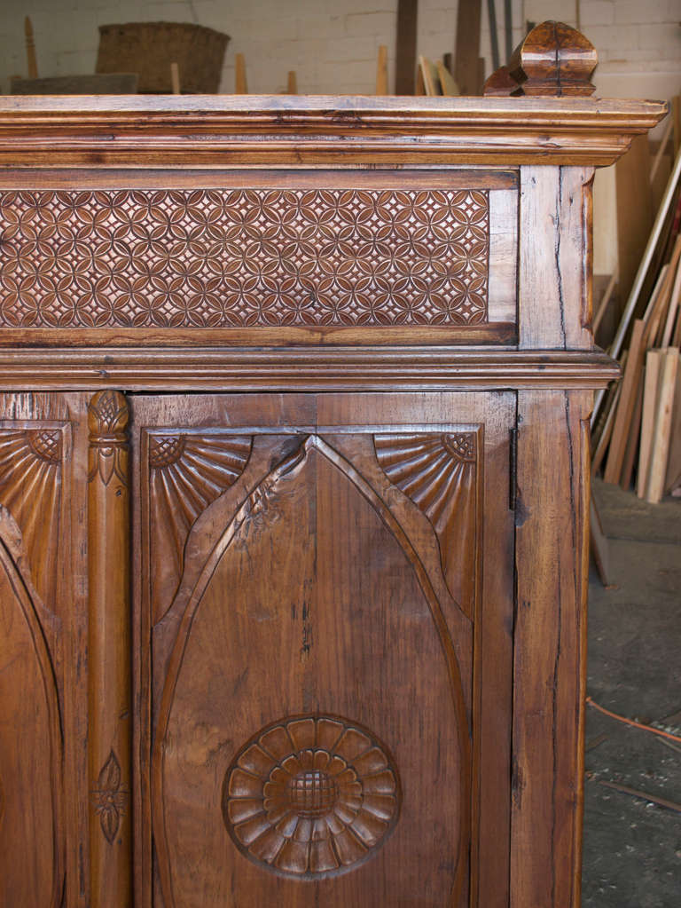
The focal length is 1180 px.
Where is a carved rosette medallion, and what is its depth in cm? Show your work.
Pixel: (311, 797)
Opposite edges: (223, 814), (398, 779)
Span in the image = √((398 - 223)² + (814 - 779)²) = 178 px
Real span ≈ 21.1 cm
Depth = focal length · real span / span in the image = 1180 · 21.1 / 178 = 139.9 cm
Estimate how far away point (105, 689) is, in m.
1.353
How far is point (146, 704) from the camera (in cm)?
137.7
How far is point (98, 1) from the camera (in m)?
4.372
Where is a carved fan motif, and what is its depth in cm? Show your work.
Pixel: (187, 492)
Opposite edges: (154, 619), (208, 436)
Span in the image = √((208 - 154)² + (619 - 436)²) = 191 px
Real span ≈ 22.0 cm
Depth = focal length · real span / span in the image = 1180 · 22.0 / 191 = 135.9 cm
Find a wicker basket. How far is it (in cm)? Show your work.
Pixel: (163, 51)
Opposite edges: (98, 47), (222, 62)
Span in the image = √((222 - 98)² + (62 - 47)²) = 125 px
Real span ≈ 44.7 cm
Depth = focal length · real span / span in the image = 1180 · 44.7 / 125 = 422.0 cm
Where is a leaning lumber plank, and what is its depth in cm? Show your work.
Pixel: (627, 404)
Opposite edges: (610, 482), (641, 319)
Span in the image = √((641 - 610)² + (482 - 319)²) = 166 px
Real span ≈ 56.6 cm
Depth = focal length · real span / span in the image = 1180 · 56.6 / 166 = 402.3 cm
